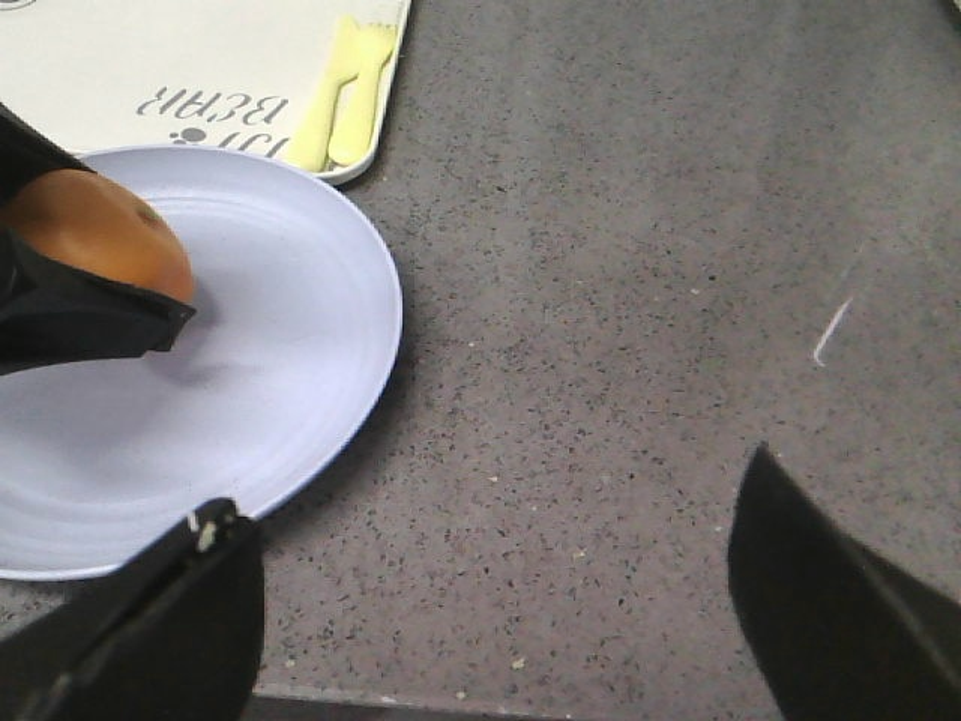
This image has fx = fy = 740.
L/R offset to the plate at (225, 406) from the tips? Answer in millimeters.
Close to 112 mm left.
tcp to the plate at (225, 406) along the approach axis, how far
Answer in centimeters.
The plate at (225, 406) is 19.0 cm ahead.
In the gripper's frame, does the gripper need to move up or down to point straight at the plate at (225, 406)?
Shift down.
